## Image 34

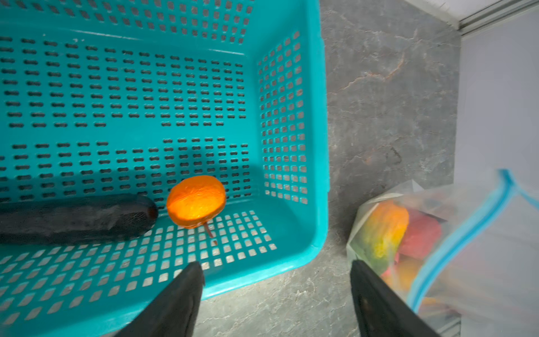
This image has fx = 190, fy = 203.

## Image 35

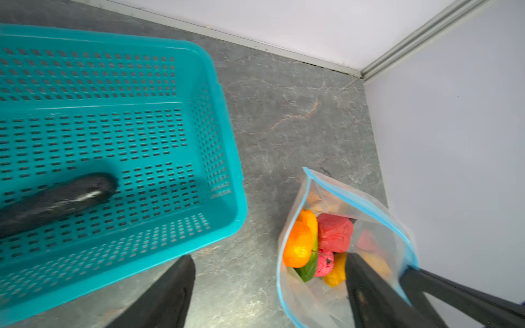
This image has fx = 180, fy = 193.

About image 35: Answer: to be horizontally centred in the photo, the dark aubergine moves right.
